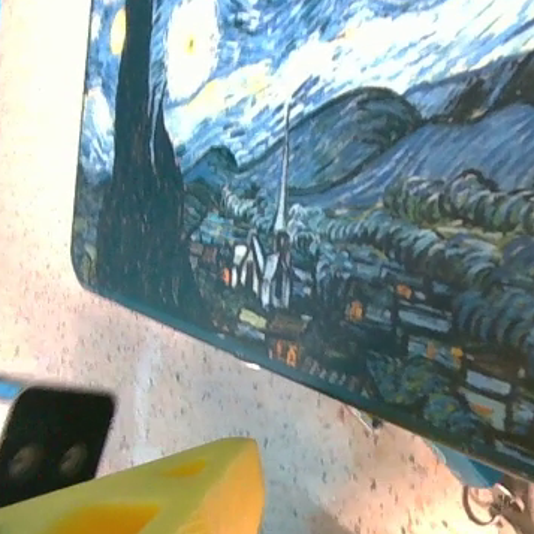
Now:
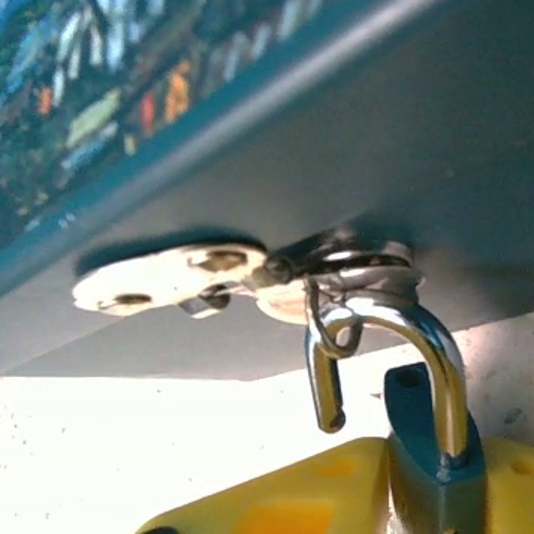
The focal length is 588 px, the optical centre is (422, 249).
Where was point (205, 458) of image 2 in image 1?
hidden
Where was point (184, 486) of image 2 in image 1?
hidden
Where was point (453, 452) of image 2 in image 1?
moved
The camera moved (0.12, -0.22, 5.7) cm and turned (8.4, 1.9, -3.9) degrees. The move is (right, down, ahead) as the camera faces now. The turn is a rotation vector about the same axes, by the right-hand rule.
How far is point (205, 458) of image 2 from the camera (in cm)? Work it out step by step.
Same point in image 1: hidden, so can't triangulate
Depth by eye ≈ 15.1 cm
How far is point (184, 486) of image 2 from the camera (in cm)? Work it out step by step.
Same point in image 1: hidden, so can't triangulate
Depth by eye ≈ 15.4 cm
